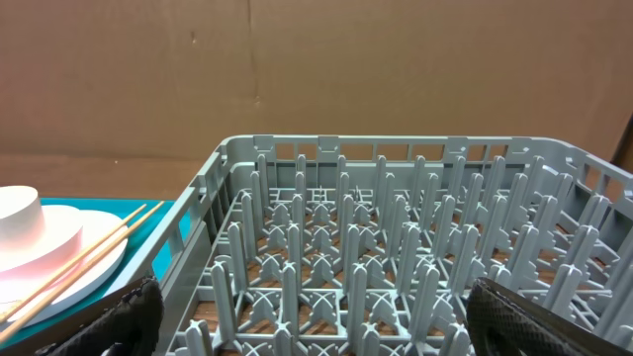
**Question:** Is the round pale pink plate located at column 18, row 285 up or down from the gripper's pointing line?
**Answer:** Down.

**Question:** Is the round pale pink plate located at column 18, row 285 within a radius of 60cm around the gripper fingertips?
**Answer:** Yes.

